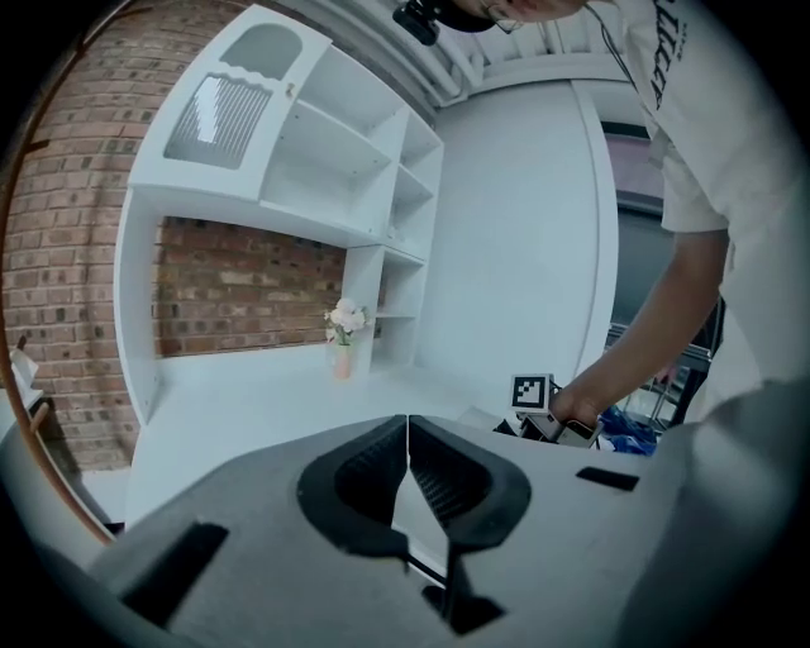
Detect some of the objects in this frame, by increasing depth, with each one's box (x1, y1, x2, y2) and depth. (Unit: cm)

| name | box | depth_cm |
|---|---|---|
| white flower bouquet | [324, 299, 368, 346] | 57.7 |
| pink vase | [334, 344, 351, 380] | 67.5 |

